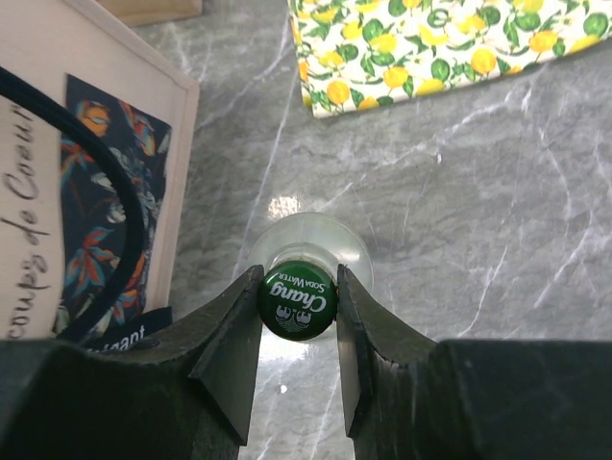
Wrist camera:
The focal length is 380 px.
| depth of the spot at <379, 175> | 356 millimetres |
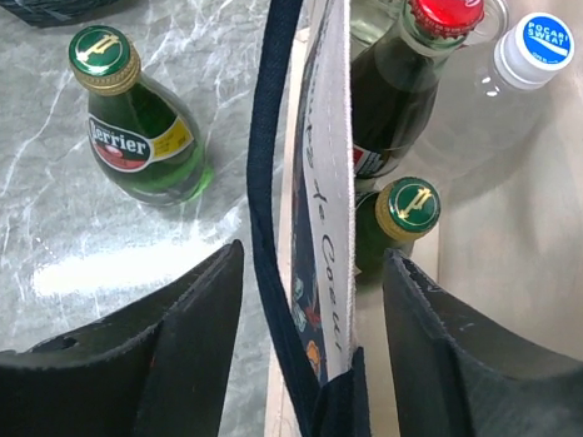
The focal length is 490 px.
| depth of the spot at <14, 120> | 394 millimetres |
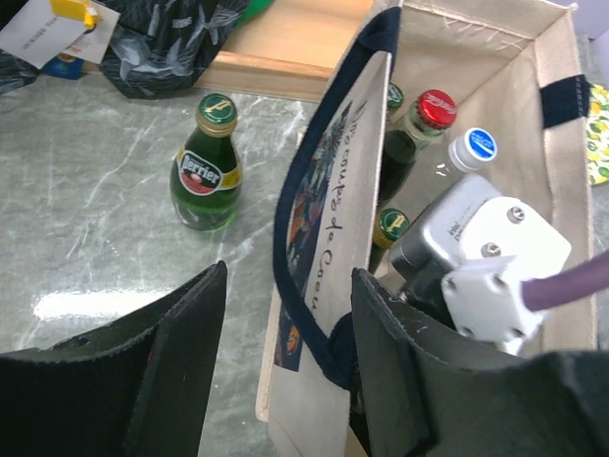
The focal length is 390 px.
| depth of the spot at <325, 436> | 187 millimetres |
